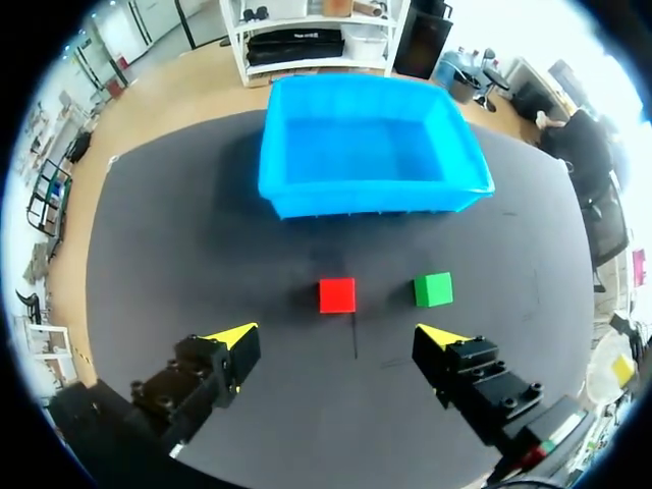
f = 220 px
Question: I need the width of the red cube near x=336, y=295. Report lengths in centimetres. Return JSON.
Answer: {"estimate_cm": 3.2}

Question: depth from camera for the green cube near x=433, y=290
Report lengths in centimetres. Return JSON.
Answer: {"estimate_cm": 18.5}

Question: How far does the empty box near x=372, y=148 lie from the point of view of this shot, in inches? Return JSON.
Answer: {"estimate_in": 9.8}

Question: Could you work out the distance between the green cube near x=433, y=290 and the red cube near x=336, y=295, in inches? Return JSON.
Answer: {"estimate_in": 3.6}

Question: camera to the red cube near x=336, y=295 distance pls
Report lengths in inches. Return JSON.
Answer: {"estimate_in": 7.2}

